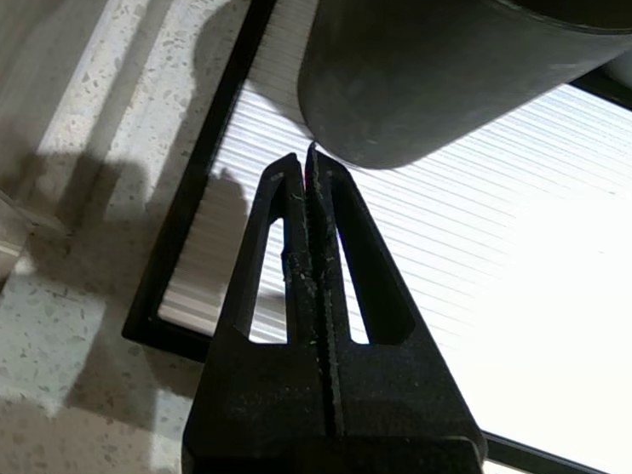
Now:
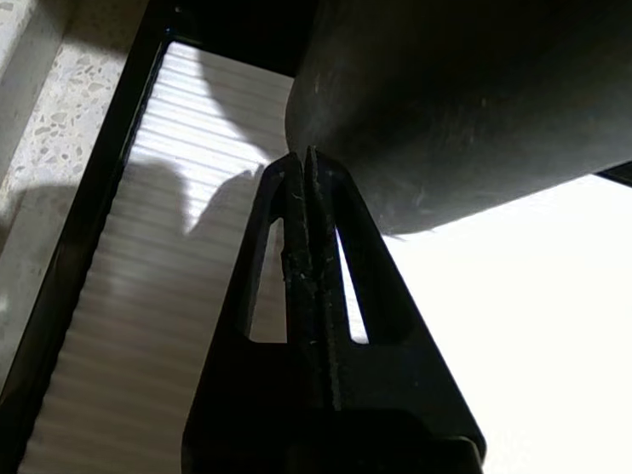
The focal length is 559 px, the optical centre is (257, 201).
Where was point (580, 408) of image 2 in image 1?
[564, 258]
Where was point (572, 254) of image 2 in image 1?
[569, 153]
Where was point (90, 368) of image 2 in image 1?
[223, 194]
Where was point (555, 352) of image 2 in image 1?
[549, 219]
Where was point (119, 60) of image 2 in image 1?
out of view
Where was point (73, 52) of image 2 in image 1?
out of view
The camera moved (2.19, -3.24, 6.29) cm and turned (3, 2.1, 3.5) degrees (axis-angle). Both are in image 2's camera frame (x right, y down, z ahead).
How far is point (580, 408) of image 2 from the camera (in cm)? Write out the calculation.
Match in image 1: (564, 258)
Lens distortion: small
Corrected for the turn = (564, 258) rotated by (-3, -2.1, -3.5) degrees = (543, 268)
Shift in y = 268 − 408 = -140 px
Pixels from centre = 268 − 201 = 67 px
Depth = (focal length × move down − pixels from centre × move ahead) / shift = (559 × (-3.24) − 67 × 6.29) / (-140) = (-1811.16 − 421.43) / (-140) = -2232.59 / (-140) = 15.9 cm
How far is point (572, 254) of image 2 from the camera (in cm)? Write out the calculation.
Match in image 1: (569, 153)
Lens distortion: small
Corrected for the turn = (569, 153) rotated by (-3, -2.1, -3.5) degrees = (539, 165)
Shift in y = 165 − 254 = -89 px
Pixels from centre = 165 − 201 = -36 px
Depth = (focal length × move down − pixels from centre × move ahead) / shift = (559 × (-3.24) − (-36) × 6.29) / (-89) = (-1811.16 − (-226.44)) / (-89) = -1584.72 / (-89) = 17.8 cm
